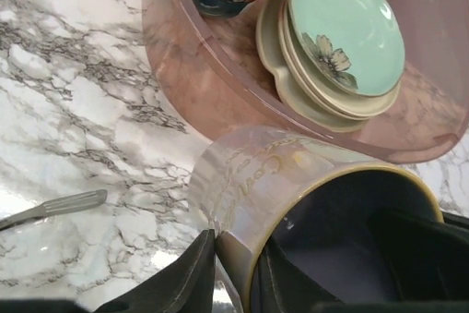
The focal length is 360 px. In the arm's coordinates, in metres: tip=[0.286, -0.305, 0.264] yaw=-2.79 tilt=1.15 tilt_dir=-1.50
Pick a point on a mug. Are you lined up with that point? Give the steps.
Mug: pixel (302, 191)
Spot straight below the gripper: (118, 258)
Offset right in the image ≈ 0.001 m
Offset up in the image ≈ 0.014 m
Image right, in the arm's axes = (cos(yaw), sin(yaw)) = (cos(-2.79), sin(-2.79)) = (-0.939, -0.344)
Image up, in the arm's axes = (-sin(yaw), cos(yaw)) = (0.344, -0.939)
Move = offset right * image right + offset up * image up = 0.001 * (-0.939, -0.344) + 0.014 * (0.344, -0.939) = (0.004, -0.013) m
Goal = tip + move = (0.286, -0.305) + (0.004, -0.013) = (0.290, -0.318) m
Length of the move = sqrt(0.004^2 + (-0.013)^2) = 0.014 m
Lined up (within 0.02 m)? 0.014 < 0.02, so yes
